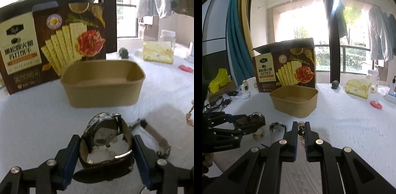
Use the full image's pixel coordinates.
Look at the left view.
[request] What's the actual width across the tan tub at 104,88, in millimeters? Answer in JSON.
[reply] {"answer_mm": 146}
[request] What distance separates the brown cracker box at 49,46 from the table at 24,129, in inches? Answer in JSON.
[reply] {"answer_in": 8.6}
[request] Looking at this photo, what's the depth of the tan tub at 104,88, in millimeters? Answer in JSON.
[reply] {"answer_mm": 216}
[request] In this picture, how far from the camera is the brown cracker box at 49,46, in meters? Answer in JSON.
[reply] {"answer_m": 0.289}
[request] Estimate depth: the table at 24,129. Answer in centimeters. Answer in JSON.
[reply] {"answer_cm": 20.8}
